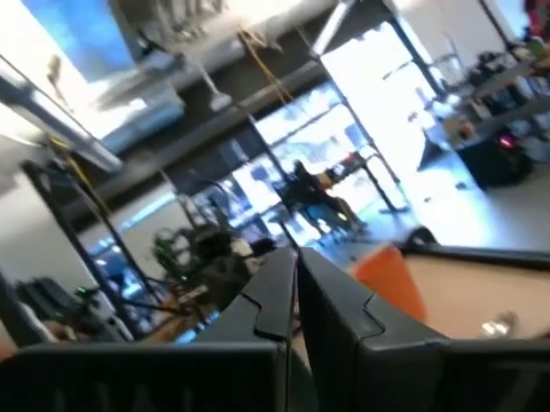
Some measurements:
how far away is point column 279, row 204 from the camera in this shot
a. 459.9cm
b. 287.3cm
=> a.
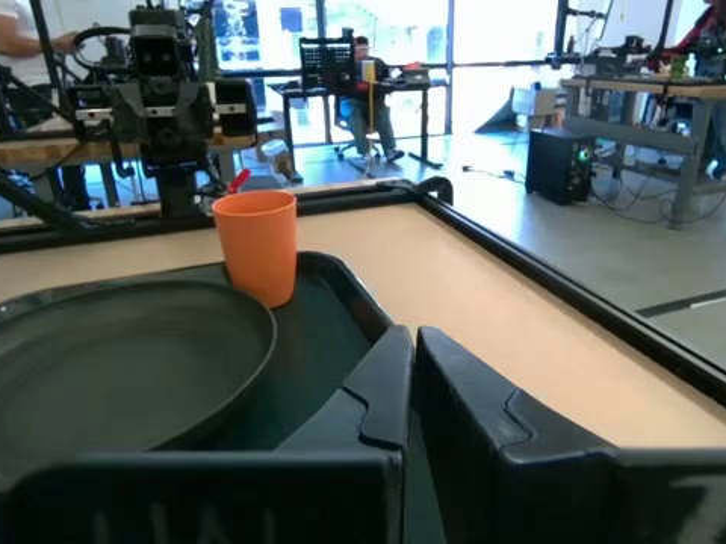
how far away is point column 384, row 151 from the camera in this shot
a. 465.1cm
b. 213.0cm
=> a.
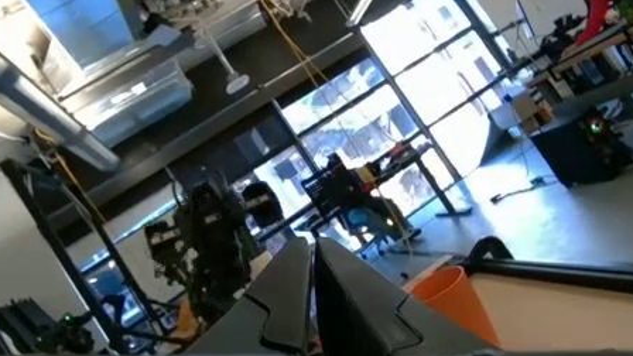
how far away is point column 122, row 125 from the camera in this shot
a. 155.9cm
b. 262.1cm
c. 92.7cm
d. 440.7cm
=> d.
